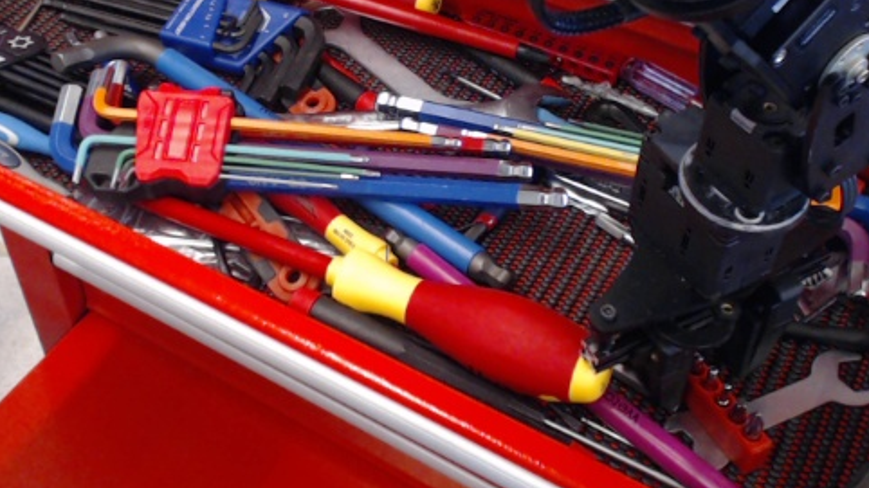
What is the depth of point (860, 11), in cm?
26.6
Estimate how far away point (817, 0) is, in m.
0.26
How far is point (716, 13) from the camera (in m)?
0.23
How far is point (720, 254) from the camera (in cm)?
34.4
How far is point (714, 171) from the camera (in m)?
0.33
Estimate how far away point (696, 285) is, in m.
0.36
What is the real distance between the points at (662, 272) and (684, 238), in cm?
1.8
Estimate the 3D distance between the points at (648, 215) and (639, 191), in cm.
0.9
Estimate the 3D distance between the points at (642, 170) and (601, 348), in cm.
6.2
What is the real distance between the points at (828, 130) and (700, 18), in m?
0.09
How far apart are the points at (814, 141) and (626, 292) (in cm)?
9.7
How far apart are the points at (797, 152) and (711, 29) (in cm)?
8.0
